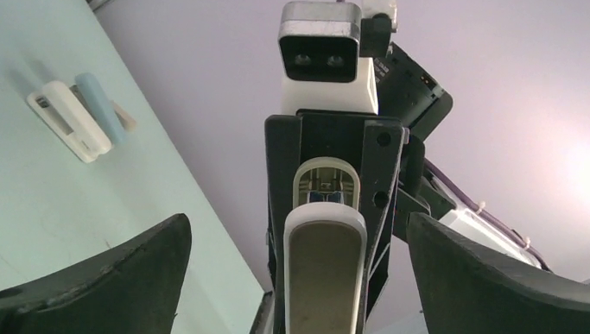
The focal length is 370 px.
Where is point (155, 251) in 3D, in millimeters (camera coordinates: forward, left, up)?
(113, 43, -26)

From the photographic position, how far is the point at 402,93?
0.268 metres

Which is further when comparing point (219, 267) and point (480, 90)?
point (480, 90)

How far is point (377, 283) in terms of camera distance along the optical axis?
0.219 metres

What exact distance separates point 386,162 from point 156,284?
12.9 centimetres

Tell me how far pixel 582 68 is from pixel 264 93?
2.047 ft

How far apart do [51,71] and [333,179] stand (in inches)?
20.10

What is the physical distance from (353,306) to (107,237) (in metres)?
0.417

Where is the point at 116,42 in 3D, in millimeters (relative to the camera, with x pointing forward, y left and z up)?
(786, 373, 259)

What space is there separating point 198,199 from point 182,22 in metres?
0.363

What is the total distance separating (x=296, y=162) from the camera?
0.204 m

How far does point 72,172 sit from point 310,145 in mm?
388

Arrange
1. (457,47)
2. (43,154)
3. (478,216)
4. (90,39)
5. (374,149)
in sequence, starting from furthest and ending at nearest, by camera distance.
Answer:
(457,47), (90,39), (43,154), (478,216), (374,149)

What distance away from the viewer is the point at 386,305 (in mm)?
829

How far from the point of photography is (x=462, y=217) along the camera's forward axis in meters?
0.342

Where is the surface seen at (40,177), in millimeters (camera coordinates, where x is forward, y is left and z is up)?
(421, 287, -12)

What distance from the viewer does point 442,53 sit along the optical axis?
725 millimetres

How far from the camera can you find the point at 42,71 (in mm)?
515

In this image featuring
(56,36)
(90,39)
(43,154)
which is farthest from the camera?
(90,39)

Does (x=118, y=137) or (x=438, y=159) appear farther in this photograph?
(x=438, y=159)

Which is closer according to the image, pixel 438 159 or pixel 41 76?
pixel 41 76

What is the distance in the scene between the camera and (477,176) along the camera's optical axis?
76.4 centimetres

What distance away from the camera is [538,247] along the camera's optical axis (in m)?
0.780
